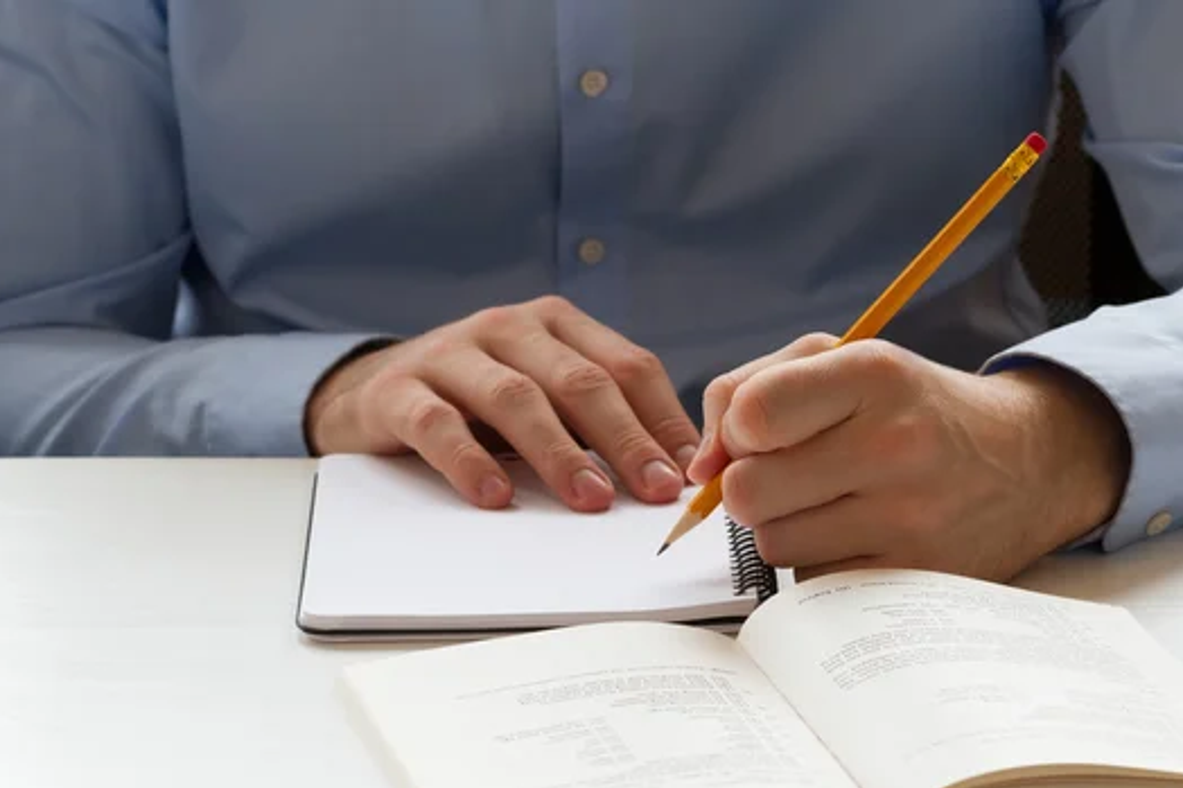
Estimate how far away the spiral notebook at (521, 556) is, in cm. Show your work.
Opposite edges: (300, 574), (790, 574)
Real size ≈ 17.3 cm
Apparent size = 790 - 300 = 490 px
Focal length ≈ 3470 px
Depth = focal length × real size / apparent size = 3470 × 17.3 / 490 = 122.5 cm
